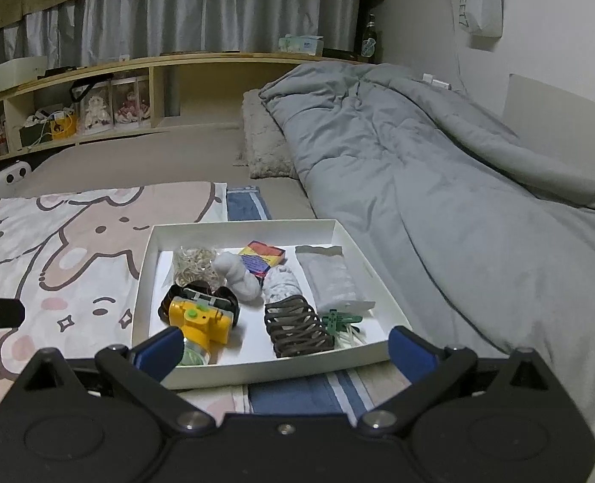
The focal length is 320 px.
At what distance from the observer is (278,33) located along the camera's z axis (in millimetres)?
1242

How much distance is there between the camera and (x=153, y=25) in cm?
107.5

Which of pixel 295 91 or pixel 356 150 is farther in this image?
pixel 295 91

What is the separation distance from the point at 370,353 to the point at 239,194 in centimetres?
47.4

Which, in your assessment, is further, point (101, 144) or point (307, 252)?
point (101, 144)

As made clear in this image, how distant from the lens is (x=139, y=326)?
32.7 cm

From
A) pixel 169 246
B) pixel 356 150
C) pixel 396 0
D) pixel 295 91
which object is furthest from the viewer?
pixel 396 0

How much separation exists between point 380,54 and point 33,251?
1559 mm

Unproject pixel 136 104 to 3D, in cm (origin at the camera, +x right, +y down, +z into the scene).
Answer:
(-63.7, -55.3, 106.2)

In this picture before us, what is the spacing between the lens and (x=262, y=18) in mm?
1191

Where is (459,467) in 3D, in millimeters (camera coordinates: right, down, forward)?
(27, 37, 38)

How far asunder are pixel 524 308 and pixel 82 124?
1.447m

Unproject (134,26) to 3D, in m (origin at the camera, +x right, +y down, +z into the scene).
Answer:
(-0.735, -0.995, 1.060)

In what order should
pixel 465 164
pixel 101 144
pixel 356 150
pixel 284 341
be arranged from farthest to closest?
pixel 101 144, pixel 356 150, pixel 465 164, pixel 284 341

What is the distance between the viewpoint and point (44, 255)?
448 millimetres

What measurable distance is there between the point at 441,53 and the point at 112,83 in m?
1.280

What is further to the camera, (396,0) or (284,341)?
(396,0)

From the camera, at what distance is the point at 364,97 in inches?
32.85

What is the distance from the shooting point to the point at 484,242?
1.098 ft

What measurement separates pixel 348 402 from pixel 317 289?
17.2 centimetres

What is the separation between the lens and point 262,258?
1.563ft

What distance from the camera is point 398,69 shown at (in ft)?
2.846

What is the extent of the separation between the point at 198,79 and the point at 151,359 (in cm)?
143.7
